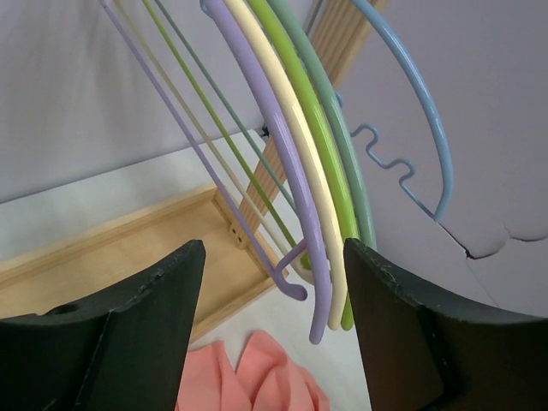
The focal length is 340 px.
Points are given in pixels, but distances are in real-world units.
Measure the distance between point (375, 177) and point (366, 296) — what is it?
63.4 cm

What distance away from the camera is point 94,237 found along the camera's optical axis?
1.794 ft

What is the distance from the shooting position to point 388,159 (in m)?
0.679

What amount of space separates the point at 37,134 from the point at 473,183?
71.1cm

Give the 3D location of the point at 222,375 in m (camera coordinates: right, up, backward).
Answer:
(-0.084, -0.257, -0.511)

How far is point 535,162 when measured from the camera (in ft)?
1.625

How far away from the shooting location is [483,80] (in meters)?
0.507

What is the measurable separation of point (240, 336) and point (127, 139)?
420mm

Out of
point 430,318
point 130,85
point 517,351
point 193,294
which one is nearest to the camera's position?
point 517,351

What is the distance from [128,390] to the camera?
0.078 m

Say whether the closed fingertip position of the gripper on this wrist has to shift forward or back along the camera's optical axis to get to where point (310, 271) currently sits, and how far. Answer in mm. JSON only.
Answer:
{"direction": "forward", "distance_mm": 72}

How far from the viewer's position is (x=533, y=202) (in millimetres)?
517

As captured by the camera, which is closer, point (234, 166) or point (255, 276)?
point (255, 276)

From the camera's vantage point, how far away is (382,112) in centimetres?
65.2

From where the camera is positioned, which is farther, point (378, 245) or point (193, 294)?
point (378, 245)

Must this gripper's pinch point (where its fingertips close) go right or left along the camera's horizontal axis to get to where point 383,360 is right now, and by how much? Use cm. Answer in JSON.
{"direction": "right", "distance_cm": 3.4}

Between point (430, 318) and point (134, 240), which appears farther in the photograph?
point (134, 240)

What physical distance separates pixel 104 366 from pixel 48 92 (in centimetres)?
52.4

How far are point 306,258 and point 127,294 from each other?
14.5cm

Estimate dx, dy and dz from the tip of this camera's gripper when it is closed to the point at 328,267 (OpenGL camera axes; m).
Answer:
(0.032, -0.017, -0.049)

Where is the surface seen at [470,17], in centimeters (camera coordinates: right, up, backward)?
(28.7, 28.2, -49.0)

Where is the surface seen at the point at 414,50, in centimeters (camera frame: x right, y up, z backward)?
(23.6, 26.9, -56.7)

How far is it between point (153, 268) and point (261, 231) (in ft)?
1.966

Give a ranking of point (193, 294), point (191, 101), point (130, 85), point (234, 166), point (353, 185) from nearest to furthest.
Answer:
point (193, 294)
point (353, 185)
point (130, 85)
point (191, 101)
point (234, 166)

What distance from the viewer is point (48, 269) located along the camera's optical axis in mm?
520

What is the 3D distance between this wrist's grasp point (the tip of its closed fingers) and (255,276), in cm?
50.2

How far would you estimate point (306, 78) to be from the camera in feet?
0.644
